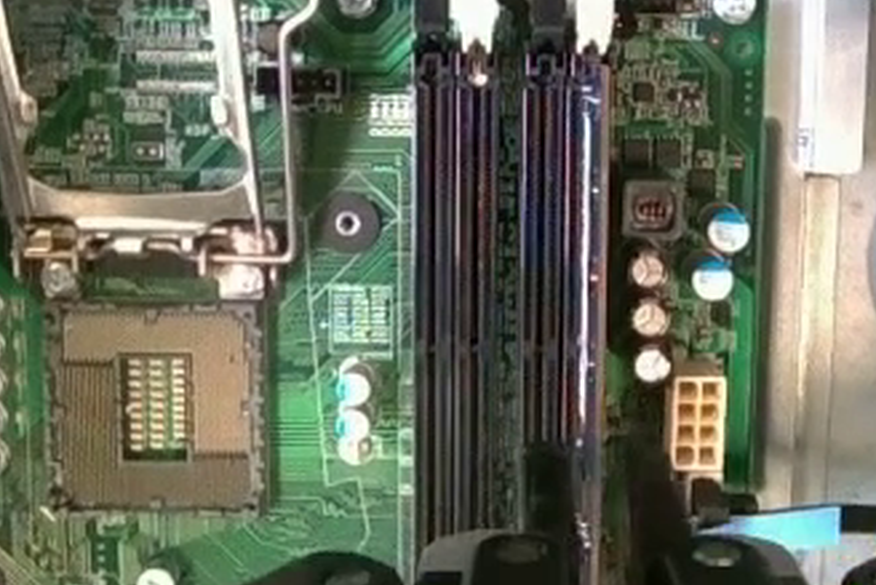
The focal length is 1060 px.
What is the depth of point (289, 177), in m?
0.19
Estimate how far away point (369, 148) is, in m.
0.20
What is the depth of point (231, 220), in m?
0.20
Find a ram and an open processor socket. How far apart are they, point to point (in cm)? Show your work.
Ram: at (594, 303), depth ≈ 19.1 cm
Open processor socket: at (148, 404), depth ≈ 20.7 cm
Difference across the image ≈ 9.0 cm
Depth difference = 20.7 - 19.1 = 1.6 cm
Straight-line distance = √(difference across the image² + depth difference²) = √(9.0² + 1.6²) = 9.1 cm
